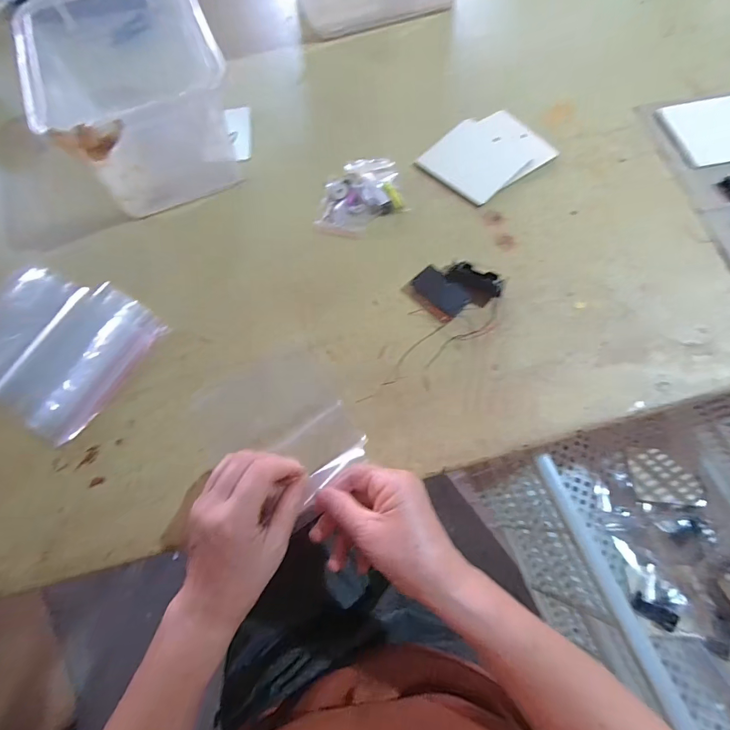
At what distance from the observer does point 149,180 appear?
437mm

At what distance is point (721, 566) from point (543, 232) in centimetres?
65.1

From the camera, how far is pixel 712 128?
1.622 ft

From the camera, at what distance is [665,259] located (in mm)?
429

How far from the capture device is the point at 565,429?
1.203 ft

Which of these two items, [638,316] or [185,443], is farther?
[638,316]

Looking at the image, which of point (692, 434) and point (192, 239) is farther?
point (692, 434)

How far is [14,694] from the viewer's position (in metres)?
0.73

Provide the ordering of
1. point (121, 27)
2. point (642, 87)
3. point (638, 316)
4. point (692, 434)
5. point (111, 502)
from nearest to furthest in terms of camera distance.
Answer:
point (111, 502) < point (638, 316) < point (121, 27) < point (642, 87) < point (692, 434)

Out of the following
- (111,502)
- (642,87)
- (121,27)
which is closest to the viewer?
(111,502)

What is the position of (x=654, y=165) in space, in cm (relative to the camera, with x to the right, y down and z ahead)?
(34.1, -23.6, 47.9)

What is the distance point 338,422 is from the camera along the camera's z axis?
1.207 feet

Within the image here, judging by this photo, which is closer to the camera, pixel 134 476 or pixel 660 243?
pixel 134 476

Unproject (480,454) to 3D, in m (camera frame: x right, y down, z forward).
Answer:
(0.101, 0.079, 0.355)

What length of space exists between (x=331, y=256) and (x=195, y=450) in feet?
0.80

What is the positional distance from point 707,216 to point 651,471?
480 millimetres

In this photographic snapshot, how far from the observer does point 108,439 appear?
36.1cm

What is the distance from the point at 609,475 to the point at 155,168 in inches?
34.02

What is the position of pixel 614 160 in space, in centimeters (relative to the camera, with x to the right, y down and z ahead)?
(29.5, -24.3, 48.1)

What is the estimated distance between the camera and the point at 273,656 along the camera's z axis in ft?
1.26

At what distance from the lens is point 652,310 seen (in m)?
0.41

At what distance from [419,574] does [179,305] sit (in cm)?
34.6

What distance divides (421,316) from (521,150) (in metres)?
0.26
